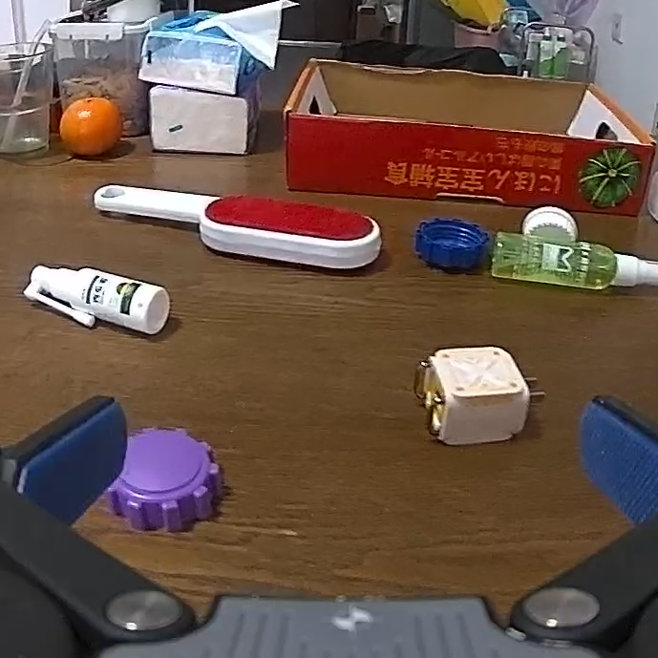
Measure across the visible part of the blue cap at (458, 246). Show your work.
True size ~ 5.3 cm
Endpoints: (415, 240), (488, 250)
Apparent size = sqrt((488 - 415)**2 + (250 - 240)**2) = 74 px
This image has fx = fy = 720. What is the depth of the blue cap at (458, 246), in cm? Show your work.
Depth = focal length * true size / apparent size = 720 * 5.3 / 74 = 51.6 cm
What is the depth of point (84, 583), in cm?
6.3
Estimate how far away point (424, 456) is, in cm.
33.4
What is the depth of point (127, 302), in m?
0.40
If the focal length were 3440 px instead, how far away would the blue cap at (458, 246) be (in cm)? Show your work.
Depth = focal length * true size / apparent size = 3440 * 5.3 / 74 = 246.4 cm
